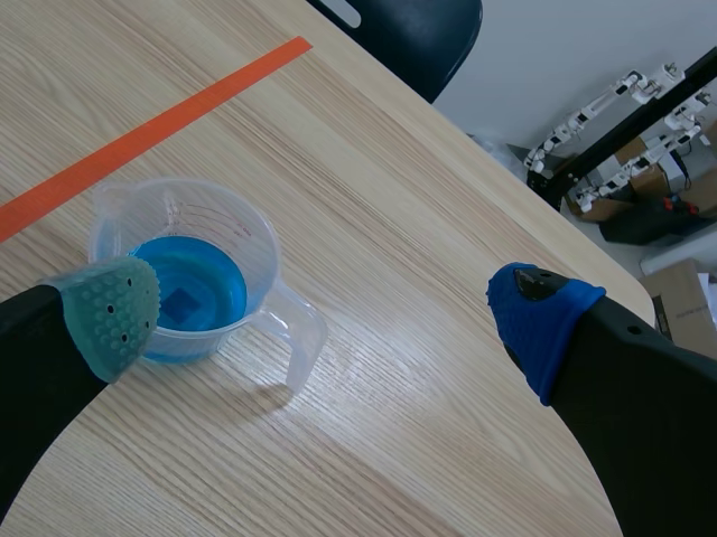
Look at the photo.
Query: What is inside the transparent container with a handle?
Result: A blue liquid is inside the transparent container.
Query: Where along the depth axis is the cup near <185, 263>, counting from the camera, in cm?
Result: 28.4 cm.
Query: Between the surface at <585, 499> and the surface at <369, 19>, what's closest to the camera?
Result: The surface at <585, 499>.
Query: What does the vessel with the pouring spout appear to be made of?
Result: Clear plastic
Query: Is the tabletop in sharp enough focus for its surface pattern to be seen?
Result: Yes, the tabletop is sharp enough for its grain pattern to be clearly visible.
